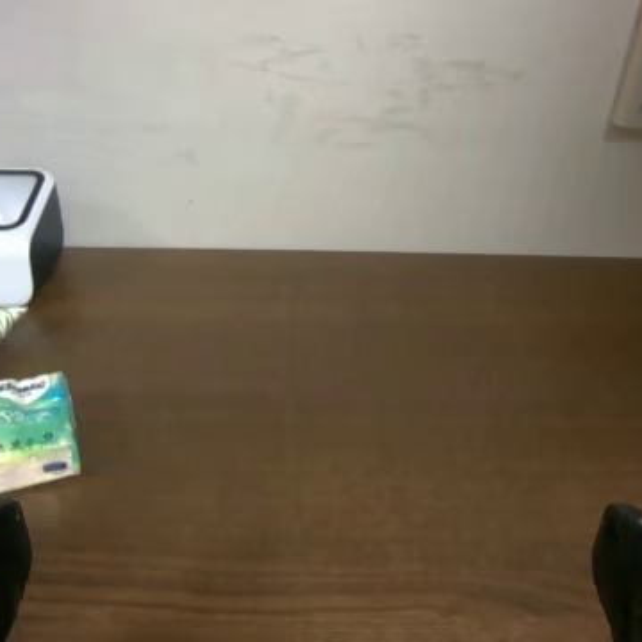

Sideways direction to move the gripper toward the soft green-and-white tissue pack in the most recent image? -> left
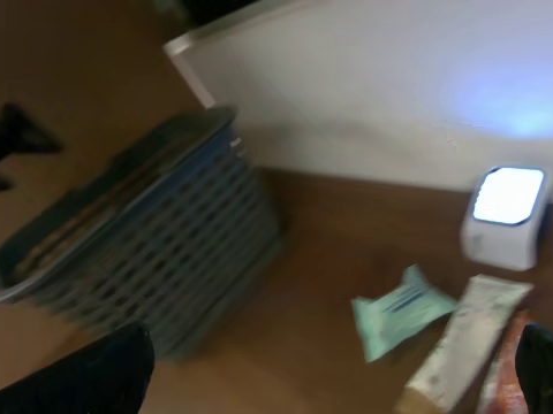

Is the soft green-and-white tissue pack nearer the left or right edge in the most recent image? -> right
